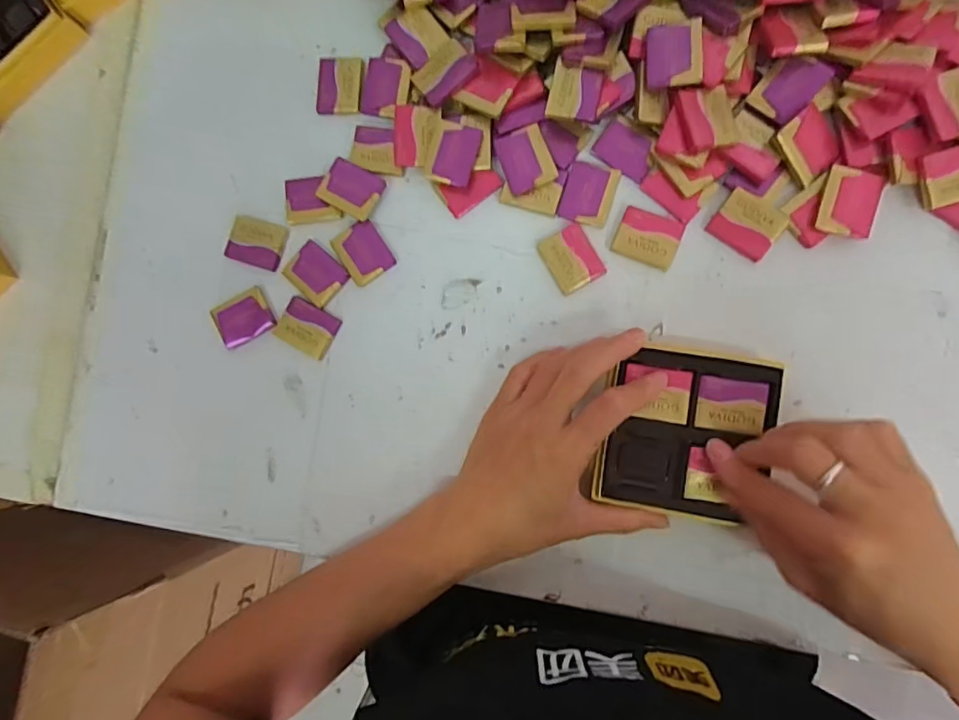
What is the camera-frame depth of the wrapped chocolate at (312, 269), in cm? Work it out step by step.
Edge pixels: (295, 254), (337, 292)
Physical size across the line of sight ≈ 3.9 cm
Size in pixels = √((337 − 295)² + (292 − 254)²) = 57 px
Focal length ≈ 530 px
Distance = focal length × physical size / size in pixels = 530 × 3.9 / 57 = 36.3 cm
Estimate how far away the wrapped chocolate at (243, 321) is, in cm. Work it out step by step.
Edge pixels: (217, 330), (269, 304)
Physical size across the line of sight ≈ 4.0 cm
Size in pixels = √((269 − 217)² + (330 − 304)²) = 58 px
Distance = focal length × physical size / size in pixels = 530 × 4.0 / 58 = 36.6 cm
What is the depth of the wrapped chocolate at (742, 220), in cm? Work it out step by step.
Edge pixels: (722, 204), (773, 243)
Physical size across the line of sight ≈ 4.1 cm
Size in pixels = √((773 − 722)² + (243 − 204)²) = 64 px
Distance = focal length × physical size / size in pixels = 530 × 4.1 / 64 = 34.0 cm
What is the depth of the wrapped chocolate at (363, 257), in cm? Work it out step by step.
Edge pixels: (348, 227), (380, 276)
Physical size across the line of sight ≈ 4.0 cm
Size in pixels = √((380 − 348)² + (276 − 227)²) = 59 px
Distance = focal length × physical size / size in pixels = 530 × 4.0 / 59 = 35.9 cm
